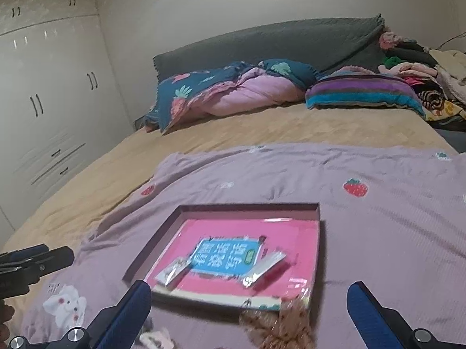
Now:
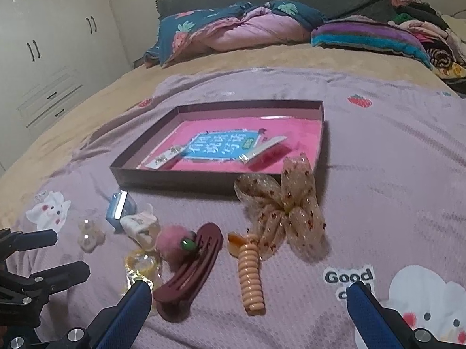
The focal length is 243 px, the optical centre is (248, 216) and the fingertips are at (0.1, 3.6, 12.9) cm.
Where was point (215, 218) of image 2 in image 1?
[224, 341]
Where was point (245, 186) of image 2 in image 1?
[248, 319]
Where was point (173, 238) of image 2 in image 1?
out of view
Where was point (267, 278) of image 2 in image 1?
out of view
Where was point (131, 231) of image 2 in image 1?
out of view
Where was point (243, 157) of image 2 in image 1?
[246, 277]
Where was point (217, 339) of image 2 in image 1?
out of view
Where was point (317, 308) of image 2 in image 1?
out of view
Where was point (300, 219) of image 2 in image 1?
out of view
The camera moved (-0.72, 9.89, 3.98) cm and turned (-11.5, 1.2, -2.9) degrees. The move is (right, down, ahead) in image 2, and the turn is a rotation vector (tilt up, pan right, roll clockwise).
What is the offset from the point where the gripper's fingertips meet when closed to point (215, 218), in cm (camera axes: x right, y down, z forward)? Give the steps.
Same point in image 1: (224, 341)
Lens distortion: too large to triangulate
Depth by eye ≈ 27.3 cm
Right of the camera = (x − centre x) × depth / focal length = (215 − 248) × 27.3 / 243 = -3.7 cm
Down from the camera = (y − centre y) × depth / focal length = (218 − 216) × 27.3 / 243 = 0.2 cm
From the fingertips = (right, down, depth) − fingertips = (-3.7, 0.2, 27.3) − (0.1, 3.6, 12.9) = (-3.8, -3.4, 14.4) cm
Between the fingers? no
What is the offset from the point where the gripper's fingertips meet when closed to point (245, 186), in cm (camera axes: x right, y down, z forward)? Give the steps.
Same point in image 1: (248, 319)
Lens distortion: too large to triangulate
Depth by eye ≈ 25.7 cm
Right of the camera = (x − centre x) × depth / focal length = (245 − 248) × 25.7 / 243 = -0.3 cm
Down from the camera = (y − centre y) × depth / focal length = (186 − 216) × 25.7 / 243 = -3.2 cm
From the fingertips = (right, down, depth) − fingertips = (-0.3, -3.2, 25.7) − (0.1, 3.6, 12.9) = (-0.4, -6.8, 12.8) cm
Between the fingers? no
